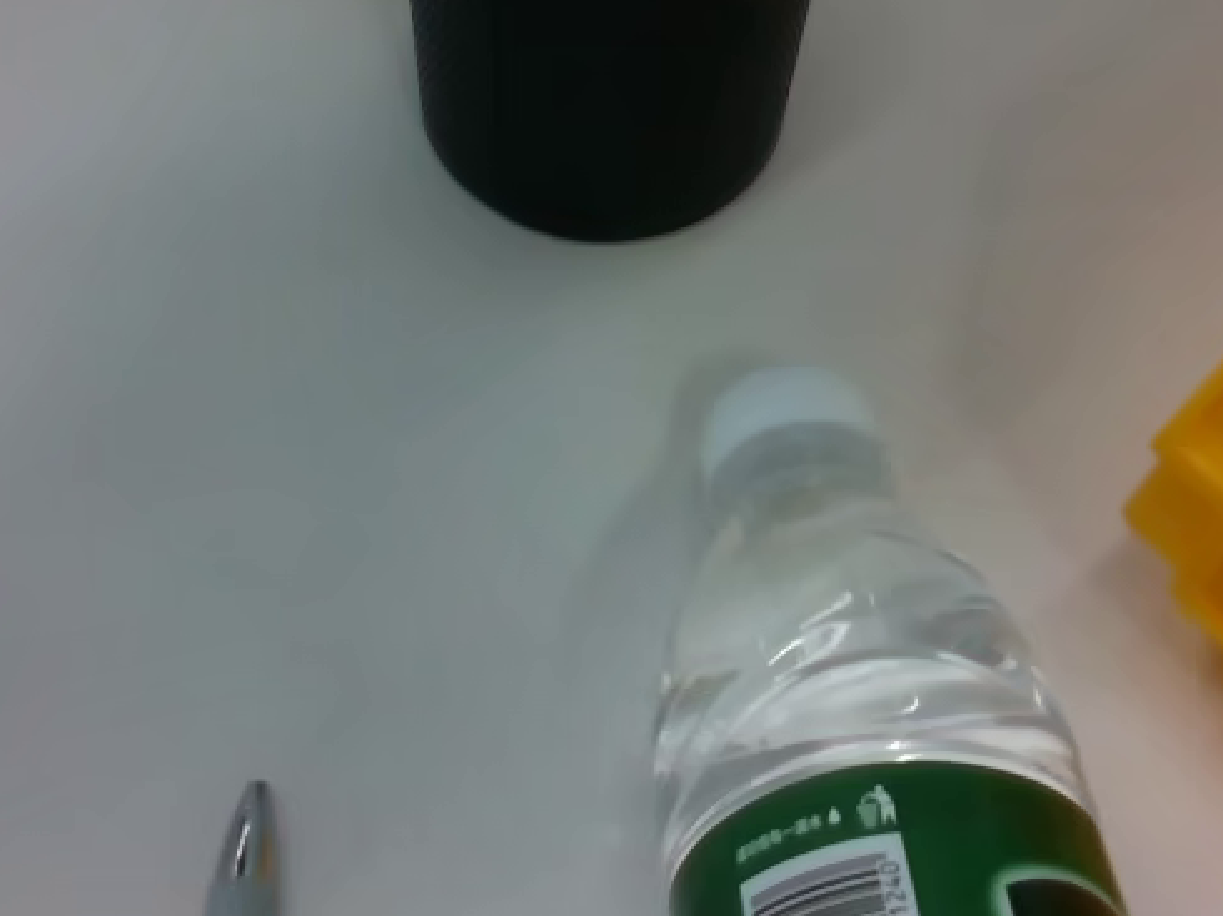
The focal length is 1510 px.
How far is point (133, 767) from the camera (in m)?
0.257
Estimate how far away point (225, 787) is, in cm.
25.6
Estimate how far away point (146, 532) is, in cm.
27.8
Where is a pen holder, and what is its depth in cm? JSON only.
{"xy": [617, 11], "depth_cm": 25.5}
